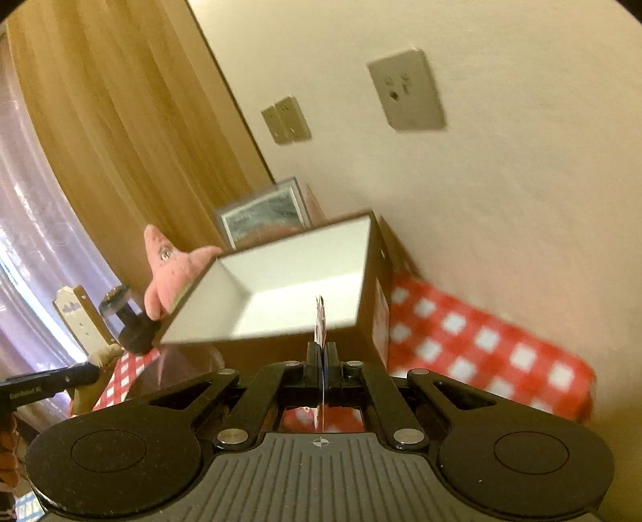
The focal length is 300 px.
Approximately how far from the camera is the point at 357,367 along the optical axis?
3.77 inches

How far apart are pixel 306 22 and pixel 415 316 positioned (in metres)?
0.459

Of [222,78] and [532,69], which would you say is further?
[222,78]

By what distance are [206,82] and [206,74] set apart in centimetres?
2.5

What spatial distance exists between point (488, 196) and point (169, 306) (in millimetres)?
641

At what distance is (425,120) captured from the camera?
0.287m

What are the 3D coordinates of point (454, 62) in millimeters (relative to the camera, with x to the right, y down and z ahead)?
(125, -200, 209)

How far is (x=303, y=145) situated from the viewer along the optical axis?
1.830 ft

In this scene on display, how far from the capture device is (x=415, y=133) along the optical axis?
0.314 m

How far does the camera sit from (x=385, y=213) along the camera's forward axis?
0.475m

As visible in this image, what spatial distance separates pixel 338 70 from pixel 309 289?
39.1 cm

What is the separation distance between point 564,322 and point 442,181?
0.226m

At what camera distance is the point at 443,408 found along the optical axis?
65mm

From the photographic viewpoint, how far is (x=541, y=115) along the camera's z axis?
172 mm

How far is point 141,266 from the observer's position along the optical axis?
68.6 cm

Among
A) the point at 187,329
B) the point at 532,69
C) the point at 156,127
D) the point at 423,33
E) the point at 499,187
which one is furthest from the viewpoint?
the point at 156,127

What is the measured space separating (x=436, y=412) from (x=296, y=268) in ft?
1.701

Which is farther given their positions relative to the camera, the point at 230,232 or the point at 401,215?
the point at 230,232

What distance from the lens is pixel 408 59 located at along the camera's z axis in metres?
0.246

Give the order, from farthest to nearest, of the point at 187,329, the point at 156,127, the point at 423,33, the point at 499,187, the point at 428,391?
the point at 156,127
the point at 187,329
the point at 499,187
the point at 423,33
the point at 428,391

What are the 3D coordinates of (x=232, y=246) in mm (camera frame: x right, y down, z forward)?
(-211, -72, 695)

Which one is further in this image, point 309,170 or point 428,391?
point 309,170

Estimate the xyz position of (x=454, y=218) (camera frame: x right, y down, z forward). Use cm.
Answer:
(16.9, -7.3, 34.8)
